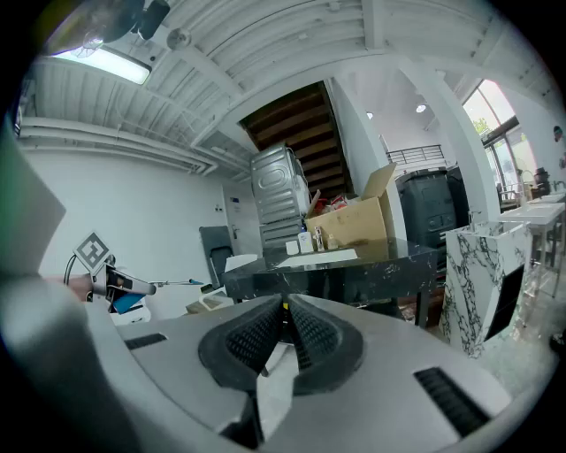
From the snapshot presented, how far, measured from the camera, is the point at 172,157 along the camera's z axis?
170.4 centimetres

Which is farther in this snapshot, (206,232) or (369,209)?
(206,232)

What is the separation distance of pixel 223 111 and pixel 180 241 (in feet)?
6.970

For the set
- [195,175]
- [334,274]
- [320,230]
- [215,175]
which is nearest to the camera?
[334,274]

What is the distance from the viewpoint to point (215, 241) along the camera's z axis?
2.421m

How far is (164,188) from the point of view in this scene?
1.803m

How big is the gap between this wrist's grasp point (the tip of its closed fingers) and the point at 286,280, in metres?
0.487

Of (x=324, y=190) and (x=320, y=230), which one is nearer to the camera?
(x=320, y=230)

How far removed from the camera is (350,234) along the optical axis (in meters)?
0.925

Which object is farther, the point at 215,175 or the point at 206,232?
the point at 215,175

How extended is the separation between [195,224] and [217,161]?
136.4 cm

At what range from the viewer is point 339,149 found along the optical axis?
2.129 meters

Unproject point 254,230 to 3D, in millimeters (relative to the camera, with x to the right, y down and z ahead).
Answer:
(-898, 117, 3928)

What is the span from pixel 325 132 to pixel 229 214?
8.875ft

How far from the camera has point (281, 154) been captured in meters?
1.420

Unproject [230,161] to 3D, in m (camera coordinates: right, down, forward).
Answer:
(-1.128, -1.364, 2.526)

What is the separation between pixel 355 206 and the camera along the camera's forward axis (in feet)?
2.881

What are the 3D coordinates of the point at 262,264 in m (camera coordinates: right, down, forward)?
(-0.140, 0.244, 0.823)

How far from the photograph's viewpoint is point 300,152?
88.93 inches

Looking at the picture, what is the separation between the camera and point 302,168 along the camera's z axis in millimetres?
2507

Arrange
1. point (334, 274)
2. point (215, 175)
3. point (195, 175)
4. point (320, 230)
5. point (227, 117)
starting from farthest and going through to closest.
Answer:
point (215, 175)
point (195, 175)
point (227, 117)
point (320, 230)
point (334, 274)

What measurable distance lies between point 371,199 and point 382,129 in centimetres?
106.1

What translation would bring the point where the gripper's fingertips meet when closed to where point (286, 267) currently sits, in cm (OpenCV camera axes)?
(1.6, 15.0, 53.7)

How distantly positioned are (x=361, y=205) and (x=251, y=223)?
3369 millimetres

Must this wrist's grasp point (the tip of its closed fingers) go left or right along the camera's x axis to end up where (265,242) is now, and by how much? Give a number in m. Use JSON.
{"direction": "left", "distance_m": 0.209}

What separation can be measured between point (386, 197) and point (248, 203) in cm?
357.3

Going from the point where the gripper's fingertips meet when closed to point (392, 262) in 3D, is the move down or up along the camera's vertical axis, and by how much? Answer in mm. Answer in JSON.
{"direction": "down", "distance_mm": 75}
